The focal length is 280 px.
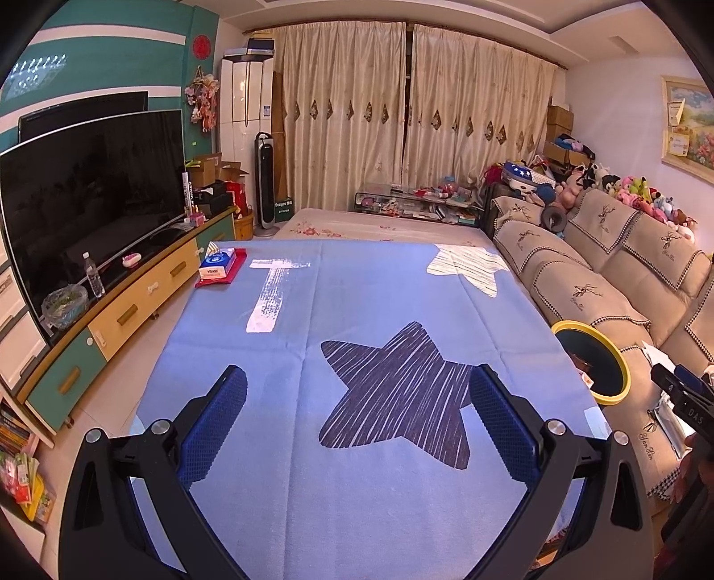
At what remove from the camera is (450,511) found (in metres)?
0.172

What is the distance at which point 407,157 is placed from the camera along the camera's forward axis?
2.632m

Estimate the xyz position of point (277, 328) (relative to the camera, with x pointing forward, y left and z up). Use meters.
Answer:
(0.360, 0.104, -0.047)

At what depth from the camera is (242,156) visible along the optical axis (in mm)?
2201

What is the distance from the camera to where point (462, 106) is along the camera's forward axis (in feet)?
7.072

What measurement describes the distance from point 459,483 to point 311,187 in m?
2.962

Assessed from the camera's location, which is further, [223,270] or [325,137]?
[325,137]

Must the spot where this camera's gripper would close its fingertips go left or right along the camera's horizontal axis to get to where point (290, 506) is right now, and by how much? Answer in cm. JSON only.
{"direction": "left", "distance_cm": 5.3}

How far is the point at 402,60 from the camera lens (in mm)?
1975

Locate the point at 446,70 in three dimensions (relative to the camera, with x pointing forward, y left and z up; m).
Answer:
(1.959, -0.932, 2.255)

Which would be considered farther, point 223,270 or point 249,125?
point 249,125

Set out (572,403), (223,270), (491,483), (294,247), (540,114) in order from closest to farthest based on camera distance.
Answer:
(491,483) → (572,403) → (223,270) → (294,247) → (540,114)

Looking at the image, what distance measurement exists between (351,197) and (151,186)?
2.000 metres

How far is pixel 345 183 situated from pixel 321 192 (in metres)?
0.286

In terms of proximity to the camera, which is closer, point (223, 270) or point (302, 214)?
point (223, 270)

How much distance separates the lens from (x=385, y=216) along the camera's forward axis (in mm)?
2508

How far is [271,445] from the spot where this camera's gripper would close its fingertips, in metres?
0.161

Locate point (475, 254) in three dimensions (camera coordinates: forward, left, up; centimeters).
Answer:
(55.4, -26.2, 8.5)

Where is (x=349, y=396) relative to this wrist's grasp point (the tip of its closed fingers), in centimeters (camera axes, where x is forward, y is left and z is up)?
(14.8, 0.5, -7.5)

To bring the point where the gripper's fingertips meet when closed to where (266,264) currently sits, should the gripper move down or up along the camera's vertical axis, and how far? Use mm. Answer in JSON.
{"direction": "up", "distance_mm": 91}

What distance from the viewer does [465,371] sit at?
313 millimetres

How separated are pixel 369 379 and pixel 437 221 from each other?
95.52 inches

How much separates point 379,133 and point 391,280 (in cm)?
261.1

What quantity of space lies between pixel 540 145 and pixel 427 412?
316.7 centimetres

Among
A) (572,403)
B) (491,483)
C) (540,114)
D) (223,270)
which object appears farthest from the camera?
(540,114)

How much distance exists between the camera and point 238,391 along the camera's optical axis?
0.099 meters

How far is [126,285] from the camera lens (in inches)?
41.80
